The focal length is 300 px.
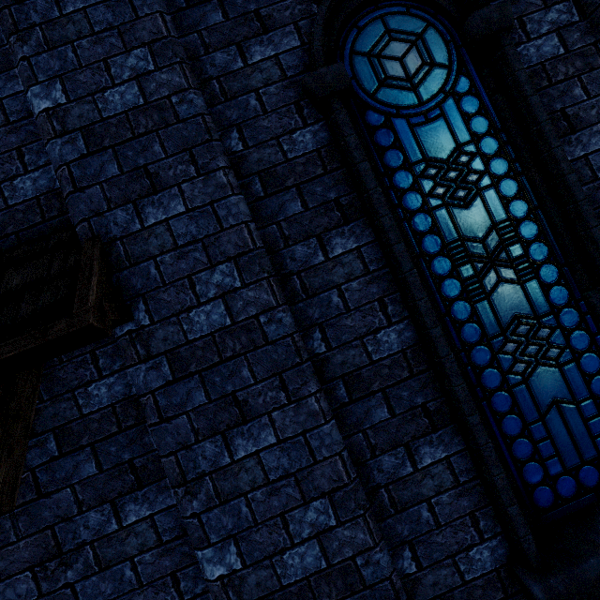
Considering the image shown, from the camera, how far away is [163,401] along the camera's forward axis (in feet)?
5.76

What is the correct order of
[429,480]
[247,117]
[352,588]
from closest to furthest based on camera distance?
[352,588], [429,480], [247,117]

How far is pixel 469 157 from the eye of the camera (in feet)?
7.05

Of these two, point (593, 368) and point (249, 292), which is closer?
point (249, 292)

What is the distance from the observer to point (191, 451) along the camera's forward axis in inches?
68.5

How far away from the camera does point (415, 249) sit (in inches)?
82.4

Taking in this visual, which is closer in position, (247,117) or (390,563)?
(390,563)

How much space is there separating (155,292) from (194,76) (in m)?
1.57

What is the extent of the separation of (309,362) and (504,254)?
1.57 m

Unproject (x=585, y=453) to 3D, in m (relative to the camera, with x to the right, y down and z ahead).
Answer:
(1.92, 1.03, 2.02)

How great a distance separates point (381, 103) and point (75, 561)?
12.0ft

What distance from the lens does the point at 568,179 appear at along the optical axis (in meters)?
2.00

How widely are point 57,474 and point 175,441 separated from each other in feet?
2.94

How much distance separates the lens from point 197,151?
6.13ft

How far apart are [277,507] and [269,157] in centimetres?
223

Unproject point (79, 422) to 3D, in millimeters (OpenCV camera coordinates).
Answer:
(-1429, 792, 1942)

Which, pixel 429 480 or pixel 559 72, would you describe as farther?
pixel 559 72

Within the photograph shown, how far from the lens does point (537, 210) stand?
6.98 feet

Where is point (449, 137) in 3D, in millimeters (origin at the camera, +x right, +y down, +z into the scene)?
(1075, -1169, 2156)

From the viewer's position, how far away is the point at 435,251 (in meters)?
2.10

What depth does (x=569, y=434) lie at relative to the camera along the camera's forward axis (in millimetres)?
2023

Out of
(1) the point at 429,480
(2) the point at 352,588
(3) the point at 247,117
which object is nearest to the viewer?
(2) the point at 352,588

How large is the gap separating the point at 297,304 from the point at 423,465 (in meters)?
1.34
